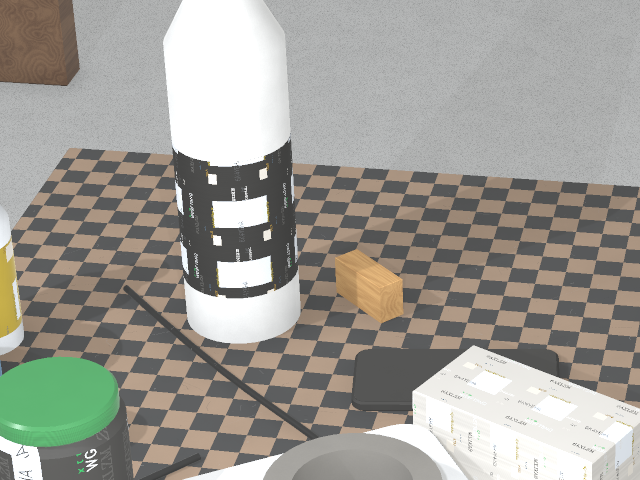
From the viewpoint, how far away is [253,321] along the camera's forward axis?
5.360ft

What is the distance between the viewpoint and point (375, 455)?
136.7 centimetres

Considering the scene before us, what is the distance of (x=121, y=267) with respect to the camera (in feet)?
5.738

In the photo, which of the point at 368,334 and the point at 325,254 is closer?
the point at 368,334

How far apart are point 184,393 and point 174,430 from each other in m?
0.047

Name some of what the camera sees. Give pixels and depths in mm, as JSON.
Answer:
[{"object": "block", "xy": [369, 286], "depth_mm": 1654}]

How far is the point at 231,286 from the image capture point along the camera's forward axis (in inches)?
63.67

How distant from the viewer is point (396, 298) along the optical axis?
1657mm

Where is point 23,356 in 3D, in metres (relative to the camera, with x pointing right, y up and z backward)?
(-0.224, -0.088, -1.640)

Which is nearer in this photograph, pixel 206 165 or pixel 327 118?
pixel 206 165

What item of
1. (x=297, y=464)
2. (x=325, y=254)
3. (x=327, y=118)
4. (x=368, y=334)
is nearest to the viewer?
(x=297, y=464)

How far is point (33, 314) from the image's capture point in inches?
66.62

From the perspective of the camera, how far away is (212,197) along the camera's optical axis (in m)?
1.582

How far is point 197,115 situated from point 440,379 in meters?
0.269

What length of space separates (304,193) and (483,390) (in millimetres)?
449

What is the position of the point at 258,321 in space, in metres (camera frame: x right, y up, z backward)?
(-0.046, -0.061, -1.635)

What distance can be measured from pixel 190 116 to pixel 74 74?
2399mm

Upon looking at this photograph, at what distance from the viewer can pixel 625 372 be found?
5.201 feet
